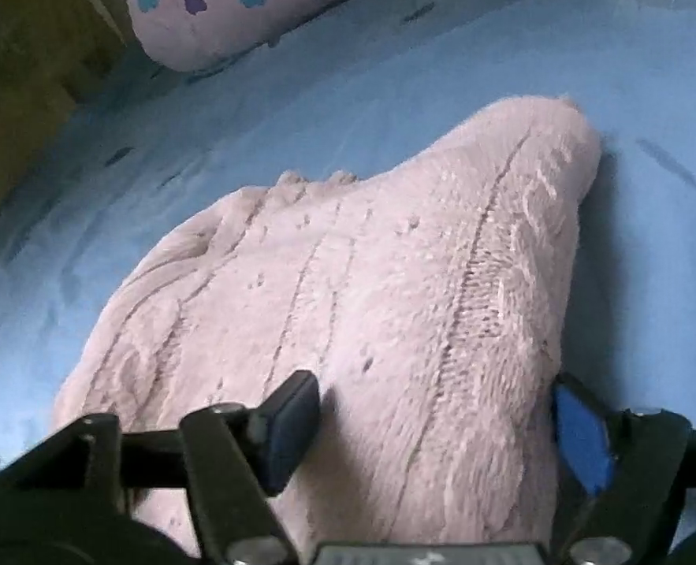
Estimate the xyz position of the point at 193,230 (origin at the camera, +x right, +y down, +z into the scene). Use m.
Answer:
(-0.077, -0.025, 0.285)

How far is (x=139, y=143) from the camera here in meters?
0.973

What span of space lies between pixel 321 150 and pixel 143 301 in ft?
0.901

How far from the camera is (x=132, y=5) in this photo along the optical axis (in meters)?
0.959

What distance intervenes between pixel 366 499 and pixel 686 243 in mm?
172

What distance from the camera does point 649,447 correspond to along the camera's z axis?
0.253ft

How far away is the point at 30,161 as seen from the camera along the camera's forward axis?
1.367 metres

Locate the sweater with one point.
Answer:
(359, 294)

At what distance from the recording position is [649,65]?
0.311 m

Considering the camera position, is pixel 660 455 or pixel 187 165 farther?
pixel 187 165

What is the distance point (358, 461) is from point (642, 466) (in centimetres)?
6.2

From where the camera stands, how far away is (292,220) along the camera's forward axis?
0.240m

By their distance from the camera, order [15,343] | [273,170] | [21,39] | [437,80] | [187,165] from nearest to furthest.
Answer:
[437,80] → [273,170] → [15,343] → [187,165] → [21,39]

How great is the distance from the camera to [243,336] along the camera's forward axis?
0.199 metres

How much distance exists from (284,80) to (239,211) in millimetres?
501

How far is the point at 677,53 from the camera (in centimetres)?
30.3

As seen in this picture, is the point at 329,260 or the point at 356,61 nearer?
the point at 329,260

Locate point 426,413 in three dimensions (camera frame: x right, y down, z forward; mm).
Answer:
(16, 28, 123)
